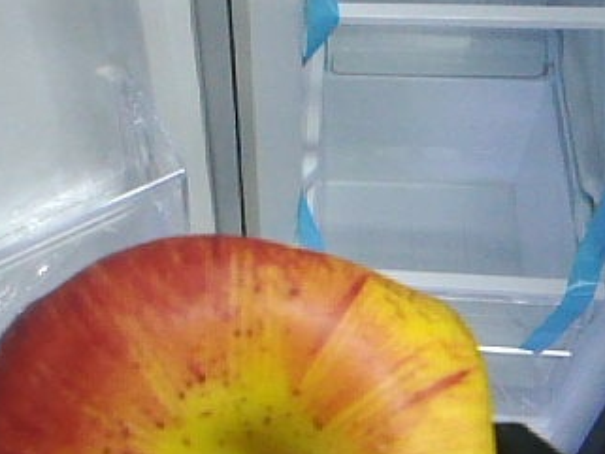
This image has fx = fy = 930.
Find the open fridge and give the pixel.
(457, 115)
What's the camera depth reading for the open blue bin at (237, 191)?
I can't spot any open blue bin.
